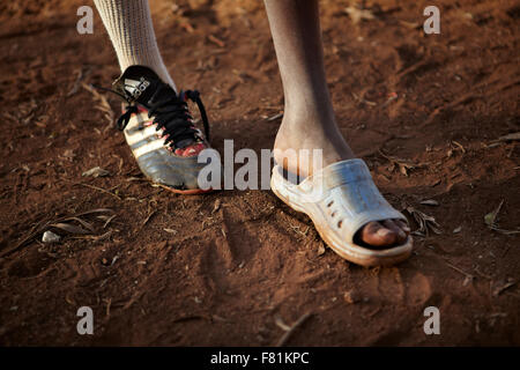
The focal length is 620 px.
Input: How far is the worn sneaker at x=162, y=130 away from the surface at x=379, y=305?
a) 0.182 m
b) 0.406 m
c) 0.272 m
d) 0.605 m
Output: b)
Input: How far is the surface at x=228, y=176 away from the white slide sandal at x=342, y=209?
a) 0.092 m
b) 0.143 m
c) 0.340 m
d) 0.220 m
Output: d)
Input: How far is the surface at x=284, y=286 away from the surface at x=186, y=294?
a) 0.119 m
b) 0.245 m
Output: a)
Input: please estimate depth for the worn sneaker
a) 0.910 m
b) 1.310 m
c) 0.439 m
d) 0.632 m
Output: a)
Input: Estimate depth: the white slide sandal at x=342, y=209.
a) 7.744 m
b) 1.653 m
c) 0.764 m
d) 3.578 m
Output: c)
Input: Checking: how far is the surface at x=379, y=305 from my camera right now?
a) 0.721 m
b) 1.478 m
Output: a)
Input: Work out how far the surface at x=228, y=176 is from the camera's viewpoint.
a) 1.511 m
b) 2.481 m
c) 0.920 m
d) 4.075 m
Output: c)
